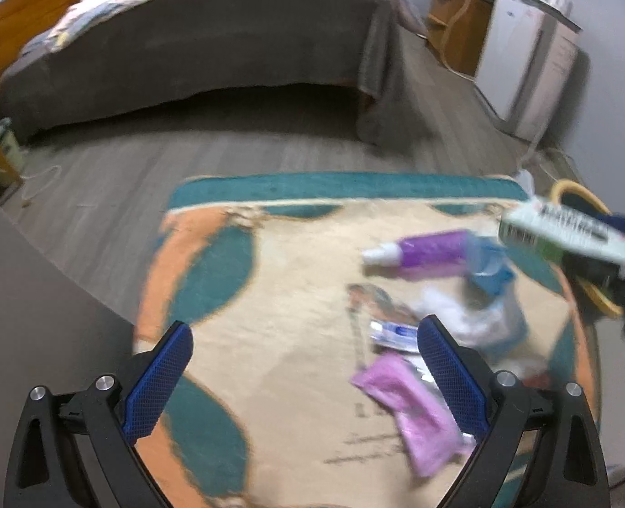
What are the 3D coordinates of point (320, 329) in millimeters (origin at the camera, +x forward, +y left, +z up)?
(247, -8, -68)

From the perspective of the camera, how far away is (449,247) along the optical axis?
0.870ft

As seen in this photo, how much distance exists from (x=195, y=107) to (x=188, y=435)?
1.010 m

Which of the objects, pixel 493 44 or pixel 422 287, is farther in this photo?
pixel 493 44

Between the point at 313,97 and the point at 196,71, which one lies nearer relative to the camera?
the point at 196,71

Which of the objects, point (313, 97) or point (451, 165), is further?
point (313, 97)

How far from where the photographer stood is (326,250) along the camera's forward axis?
0.289m

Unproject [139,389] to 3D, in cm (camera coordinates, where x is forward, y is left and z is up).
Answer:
(6.4, 5.0, -4.0)

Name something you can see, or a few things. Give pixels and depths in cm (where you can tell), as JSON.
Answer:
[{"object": "pink packet", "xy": [411, 417], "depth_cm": 19.1}, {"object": "rug", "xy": [288, 289], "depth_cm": 26.7}, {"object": "blue scrap", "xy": [491, 268]}, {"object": "purple tube", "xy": [425, 255], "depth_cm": 26.4}, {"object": "box", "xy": [575, 234]}, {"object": "bed", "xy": [215, 42], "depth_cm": 58.4}]

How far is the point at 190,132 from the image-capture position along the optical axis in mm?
777

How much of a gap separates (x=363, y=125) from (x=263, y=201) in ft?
1.823

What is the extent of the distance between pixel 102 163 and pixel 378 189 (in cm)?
90.9

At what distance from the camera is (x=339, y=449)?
19.0 centimetres

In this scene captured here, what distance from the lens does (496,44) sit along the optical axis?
741 mm

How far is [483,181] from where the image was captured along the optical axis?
335 millimetres

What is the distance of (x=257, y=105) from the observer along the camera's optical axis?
0.854m

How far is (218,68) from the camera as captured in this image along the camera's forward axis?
2.135 feet

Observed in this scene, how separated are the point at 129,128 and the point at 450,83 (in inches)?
57.17
